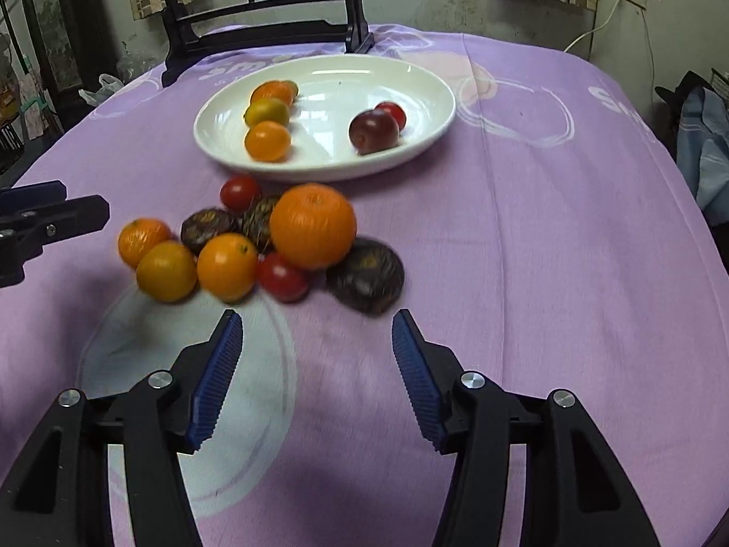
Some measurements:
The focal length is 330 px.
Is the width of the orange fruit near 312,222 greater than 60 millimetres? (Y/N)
N

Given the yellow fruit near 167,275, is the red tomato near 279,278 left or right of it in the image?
right

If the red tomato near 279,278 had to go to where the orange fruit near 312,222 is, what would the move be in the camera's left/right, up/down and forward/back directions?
18 millimetres to the right, 30 millimetres up and 17 millimetres back

